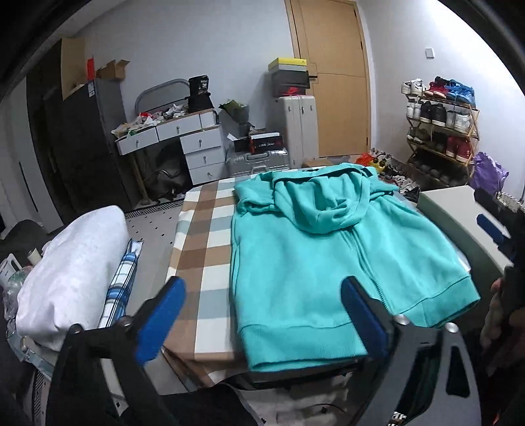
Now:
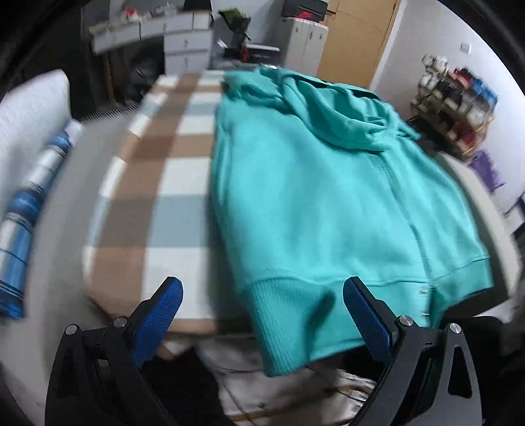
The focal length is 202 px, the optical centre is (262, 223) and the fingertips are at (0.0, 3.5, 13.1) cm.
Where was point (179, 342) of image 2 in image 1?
[218, 373]
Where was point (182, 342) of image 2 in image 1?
[220, 373]
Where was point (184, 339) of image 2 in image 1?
[222, 371]
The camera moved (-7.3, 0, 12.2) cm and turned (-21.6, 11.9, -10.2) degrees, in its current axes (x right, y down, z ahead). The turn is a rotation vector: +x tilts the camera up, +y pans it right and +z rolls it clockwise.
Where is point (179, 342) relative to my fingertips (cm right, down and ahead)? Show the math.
In image 1: (218, 373)
Lens distortion: too large to triangulate
Depth by eye ≈ 14.3 cm
Right of the camera ≈ -7.2 cm
Down from the camera ≈ 10.4 cm
From the fingertips = (right, down, depth) − fingertips = (-7.2, 10.4, 14.3) − (0.0, 3.5, 13.1) = (-7.2, 6.9, 1.2) cm
Between the fingers? no
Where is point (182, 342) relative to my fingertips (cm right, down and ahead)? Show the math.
In image 1: (220, 373)
Lens distortion: too large to triangulate
Depth by eye ≈ 14.4 cm
Right of the camera ≈ -6.9 cm
Down from the camera ≈ 10.4 cm
From the fingertips = (right, down, depth) − fingertips = (-6.9, 10.4, 14.4) − (0.0, 3.5, 13.1) = (-6.9, 6.9, 1.3) cm
Between the fingers? no
